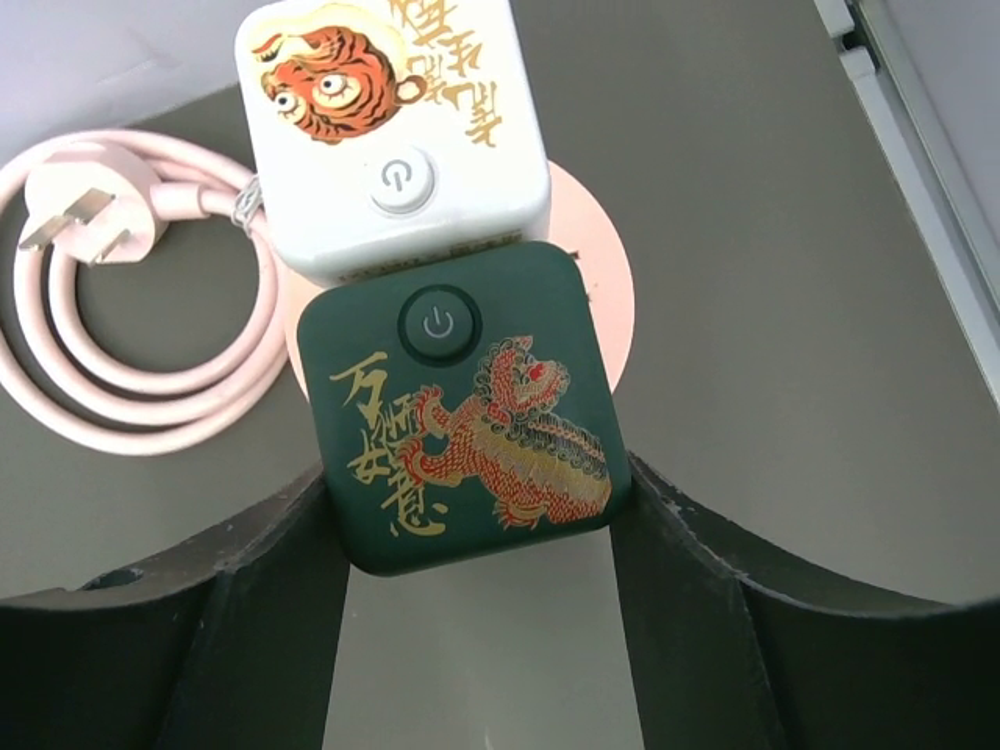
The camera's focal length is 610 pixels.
If a radar at the camera scanned the scene, which of the socket at (602, 288) or the plug at (461, 430) would give the longer echo delay?
Answer:
the socket
If the items were numbered upward starting from the bottom of the picture, which of the plug at (461, 430) or the socket at (602, 288) gets the smaller number?
Answer:
the plug
If the camera fired its flash, would the plug at (461, 430) catch more of that light than the socket at (602, 288)?
Answer:
yes
